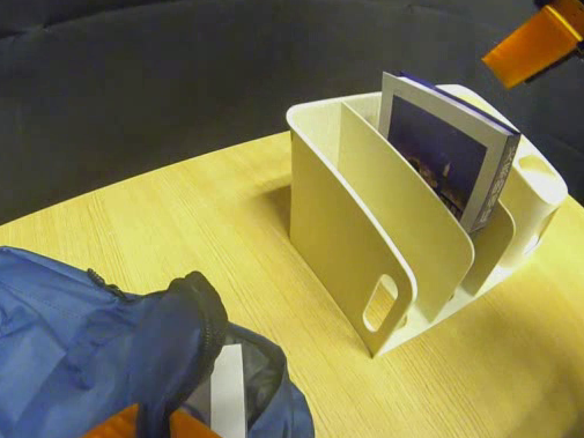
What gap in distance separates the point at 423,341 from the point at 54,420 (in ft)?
1.238

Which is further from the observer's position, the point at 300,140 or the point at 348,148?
the point at 348,148

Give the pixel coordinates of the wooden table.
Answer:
[443, 405]

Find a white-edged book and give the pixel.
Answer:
(226, 393)

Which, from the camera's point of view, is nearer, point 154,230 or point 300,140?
point 300,140

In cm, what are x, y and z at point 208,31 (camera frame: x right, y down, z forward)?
(-8.7, -30.4, 46.1)

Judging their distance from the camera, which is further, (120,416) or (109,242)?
(109,242)

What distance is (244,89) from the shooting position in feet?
1.892

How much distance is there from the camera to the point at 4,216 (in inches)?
18.10

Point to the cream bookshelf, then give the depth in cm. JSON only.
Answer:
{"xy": [327, 220], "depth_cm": 38.2}

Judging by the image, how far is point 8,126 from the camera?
0.376m

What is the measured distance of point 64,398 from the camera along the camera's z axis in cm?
21.7

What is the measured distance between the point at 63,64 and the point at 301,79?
39.7 cm

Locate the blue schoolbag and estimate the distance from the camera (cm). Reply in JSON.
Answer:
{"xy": [27, 370], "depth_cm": 22.4}

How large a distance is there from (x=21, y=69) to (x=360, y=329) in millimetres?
528

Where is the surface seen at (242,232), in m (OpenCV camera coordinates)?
(-0.067, 0.021, 0.494)

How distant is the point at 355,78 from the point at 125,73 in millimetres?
443

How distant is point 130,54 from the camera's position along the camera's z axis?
418 mm

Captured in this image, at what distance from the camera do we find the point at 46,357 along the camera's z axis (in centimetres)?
23.9

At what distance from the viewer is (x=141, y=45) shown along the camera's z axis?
16.52 inches

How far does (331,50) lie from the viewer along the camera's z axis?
2.010 feet
